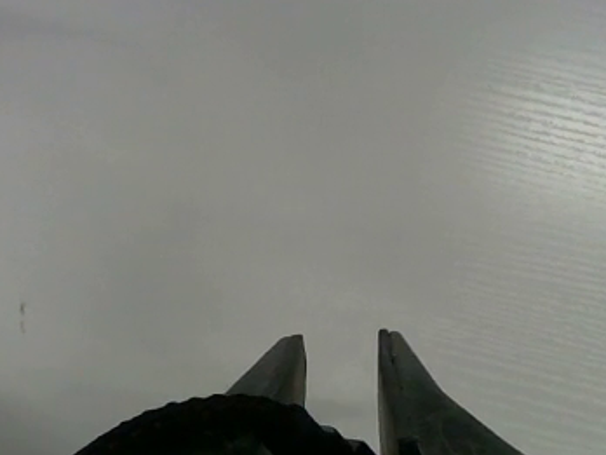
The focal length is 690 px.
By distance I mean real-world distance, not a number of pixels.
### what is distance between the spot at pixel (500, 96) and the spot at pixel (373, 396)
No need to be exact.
Around 5 in

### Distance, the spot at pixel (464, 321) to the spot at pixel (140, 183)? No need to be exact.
Around 6 in

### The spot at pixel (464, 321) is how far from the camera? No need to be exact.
Around 10 in

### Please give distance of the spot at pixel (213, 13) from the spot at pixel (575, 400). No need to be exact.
Around 9 in

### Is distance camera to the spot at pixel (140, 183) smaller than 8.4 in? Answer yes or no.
No

